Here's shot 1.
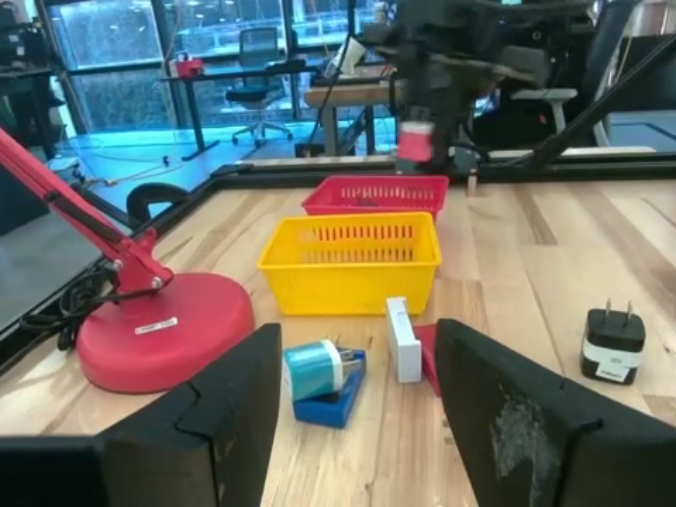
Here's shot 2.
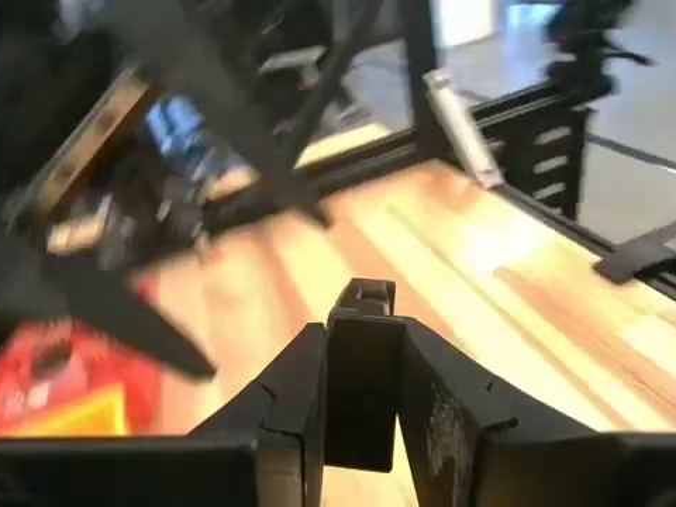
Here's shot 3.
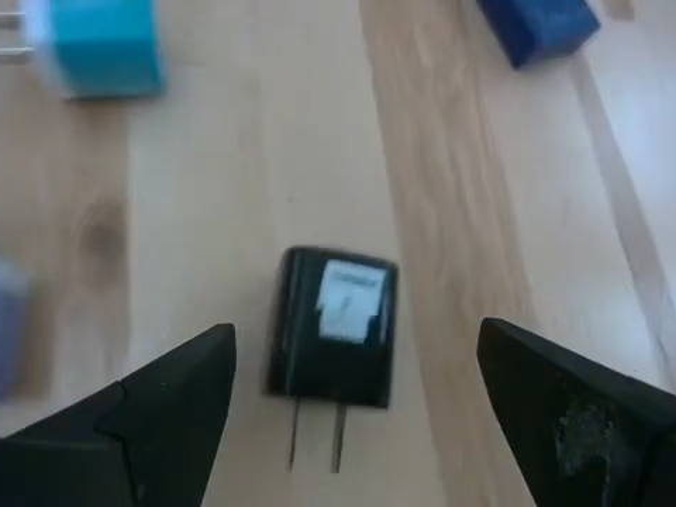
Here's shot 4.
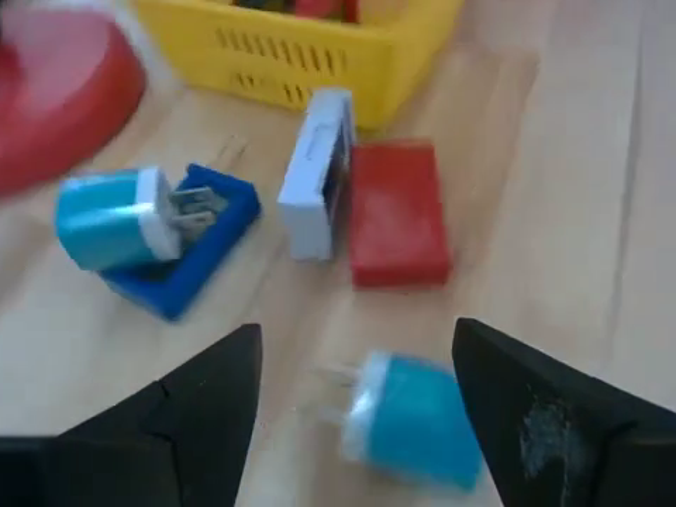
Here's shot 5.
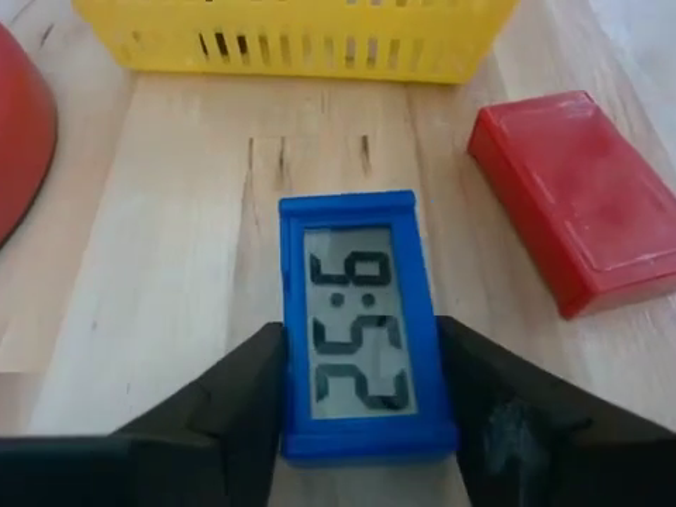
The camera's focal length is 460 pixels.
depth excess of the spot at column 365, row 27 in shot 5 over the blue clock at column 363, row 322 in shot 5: 40 mm.
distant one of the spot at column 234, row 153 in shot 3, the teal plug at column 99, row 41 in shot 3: The spot at column 234, row 153 in shot 3.
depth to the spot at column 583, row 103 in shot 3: 199 mm.
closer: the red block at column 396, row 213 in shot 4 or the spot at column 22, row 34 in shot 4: The red block at column 396, row 213 in shot 4.
